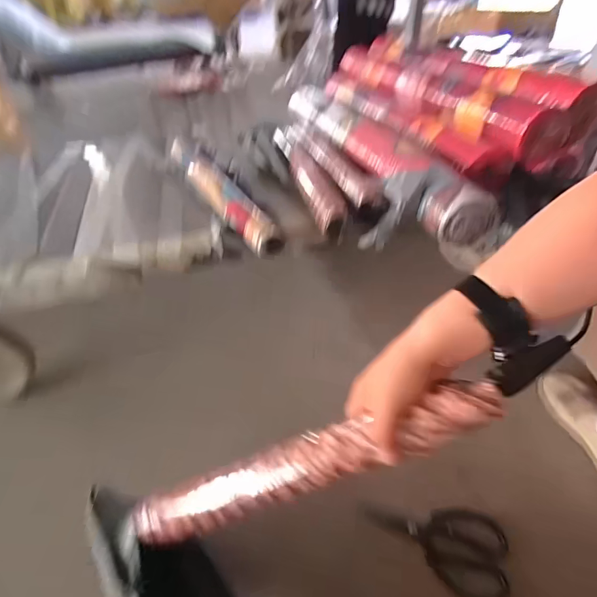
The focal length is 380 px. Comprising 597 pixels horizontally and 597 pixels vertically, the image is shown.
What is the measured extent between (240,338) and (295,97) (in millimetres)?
754

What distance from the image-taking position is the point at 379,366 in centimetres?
37.7

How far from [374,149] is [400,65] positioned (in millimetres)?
354

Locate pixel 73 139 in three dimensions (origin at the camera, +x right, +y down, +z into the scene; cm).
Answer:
(-70.0, -49.4, 118.4)

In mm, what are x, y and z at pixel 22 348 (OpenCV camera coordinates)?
(-530, 96, 730)

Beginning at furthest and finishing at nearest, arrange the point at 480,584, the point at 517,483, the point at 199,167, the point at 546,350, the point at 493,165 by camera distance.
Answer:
the point at 199,167, the point at 493,165, the point at 517,483, the point at 480,584, the point at 546,350

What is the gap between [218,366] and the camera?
1004mm

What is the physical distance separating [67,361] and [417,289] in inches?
33.72

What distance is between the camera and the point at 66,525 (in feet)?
2.612

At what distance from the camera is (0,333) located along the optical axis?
0.703 metres

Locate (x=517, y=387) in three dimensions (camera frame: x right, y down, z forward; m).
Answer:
(0.200, 0.081, 0.347)

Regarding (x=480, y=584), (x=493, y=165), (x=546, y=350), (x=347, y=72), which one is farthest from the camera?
(x=347, y=72)

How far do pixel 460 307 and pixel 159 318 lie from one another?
32.08 inches

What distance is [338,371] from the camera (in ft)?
3.256

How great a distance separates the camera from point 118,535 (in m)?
0.465

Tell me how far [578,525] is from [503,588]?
16.4 centimetres

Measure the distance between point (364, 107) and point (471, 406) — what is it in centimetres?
104.1

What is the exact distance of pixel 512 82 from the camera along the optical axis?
76.3cm

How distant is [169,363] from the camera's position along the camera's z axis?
996mm

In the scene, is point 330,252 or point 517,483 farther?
point 330,252

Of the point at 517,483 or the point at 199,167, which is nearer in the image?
the point at 517,483

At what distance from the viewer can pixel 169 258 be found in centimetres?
65.0

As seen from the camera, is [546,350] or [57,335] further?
[57,335]
